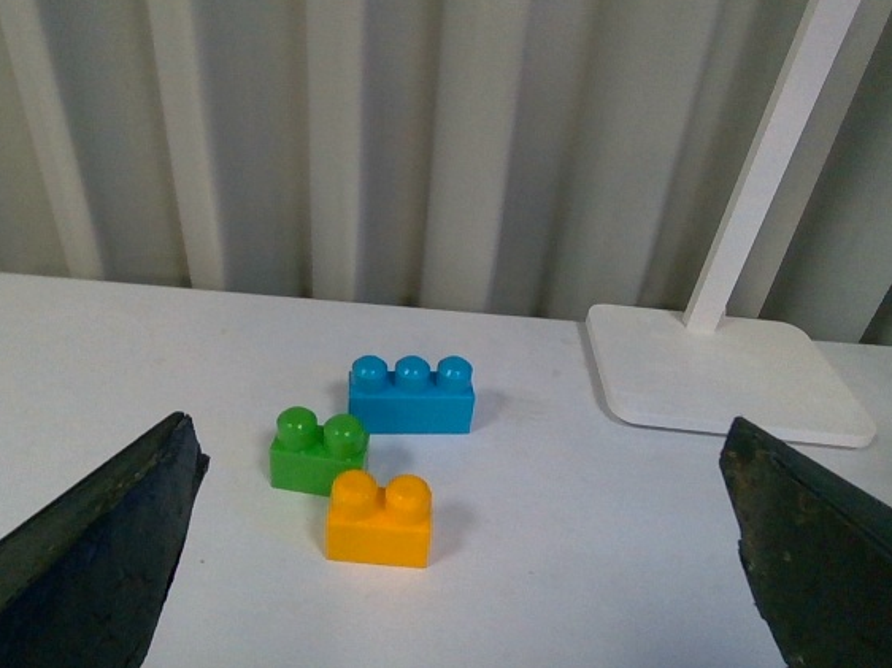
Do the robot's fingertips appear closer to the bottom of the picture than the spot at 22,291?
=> Yes.
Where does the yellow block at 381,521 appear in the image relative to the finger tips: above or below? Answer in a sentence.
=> The yellow block at 381,521 appears below the finger tips in the image.
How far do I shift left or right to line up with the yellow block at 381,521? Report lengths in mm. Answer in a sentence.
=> To line the gripper up with the yellow block at 381,521, it needs to move 17 millimeters to the left.
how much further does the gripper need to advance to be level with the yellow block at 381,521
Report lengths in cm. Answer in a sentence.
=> Only counting the approach direction, the yellow block at 381,521 is forward of the fingertip plane by 19.3 centimeters.
